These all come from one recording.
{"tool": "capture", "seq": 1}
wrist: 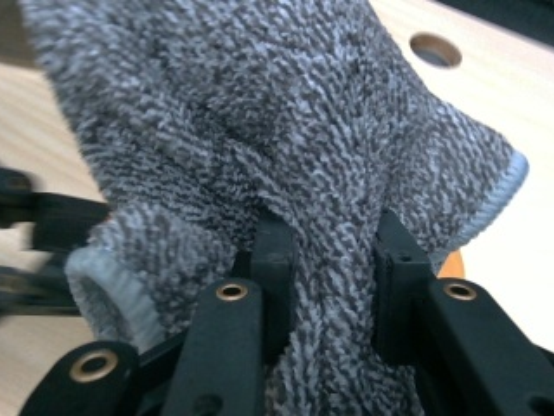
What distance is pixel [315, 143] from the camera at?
The depth is 8.2 centimetres.
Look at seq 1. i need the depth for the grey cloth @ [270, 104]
8.2 centimetres, roughly.
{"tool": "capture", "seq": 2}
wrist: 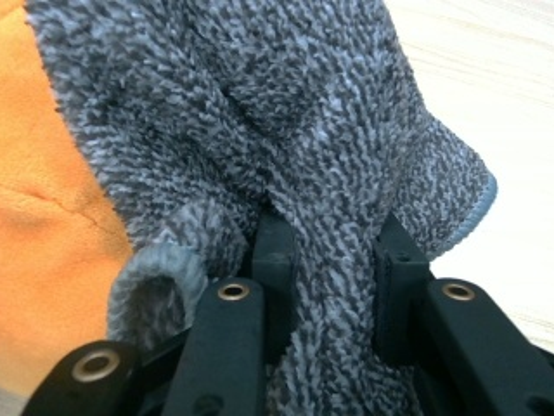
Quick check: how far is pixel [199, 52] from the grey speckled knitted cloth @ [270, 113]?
Somewhere around 1.9 centimetres.
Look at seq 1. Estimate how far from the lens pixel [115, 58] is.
Somewhere near 7.7 centimetres.
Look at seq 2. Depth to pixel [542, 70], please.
Roughly 24.4 centimetres.
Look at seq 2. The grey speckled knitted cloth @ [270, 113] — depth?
8.3 centimetres.
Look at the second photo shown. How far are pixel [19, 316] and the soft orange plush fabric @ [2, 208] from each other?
That's roughly 2.7 centimetres.
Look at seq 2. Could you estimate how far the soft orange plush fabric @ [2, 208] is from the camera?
9.5 centimetres or so.
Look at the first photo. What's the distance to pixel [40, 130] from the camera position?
Roughly 23.2 centimetres.
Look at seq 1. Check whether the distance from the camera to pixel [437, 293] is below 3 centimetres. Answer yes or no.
no
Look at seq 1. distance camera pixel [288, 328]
Depth: 7.6 centimetres.
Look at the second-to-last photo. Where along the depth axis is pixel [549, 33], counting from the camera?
Roughly 163.2 centimetres from the viewpoint.
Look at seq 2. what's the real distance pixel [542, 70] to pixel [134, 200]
The distance is about 28.0 centimetres.
